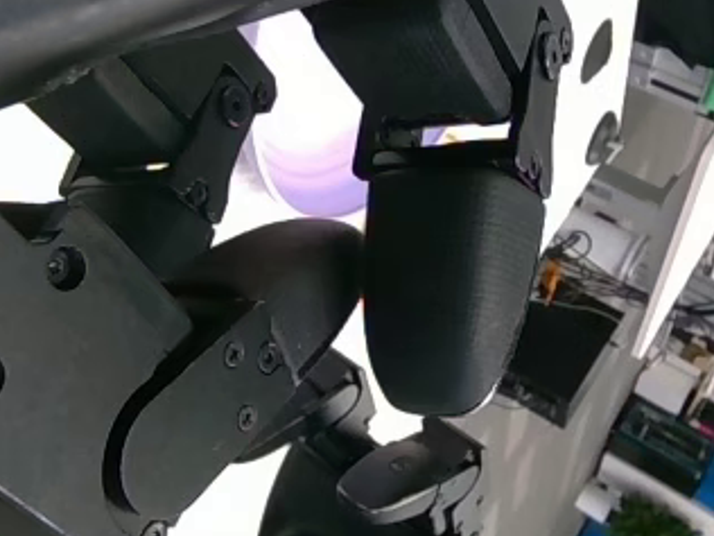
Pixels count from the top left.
point (46, 10) depth value (centimetres): 6.3
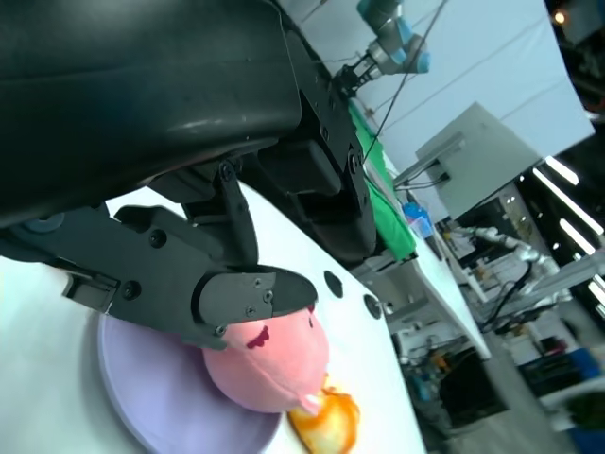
point (476, 246) depth value (centimetres): 285.4
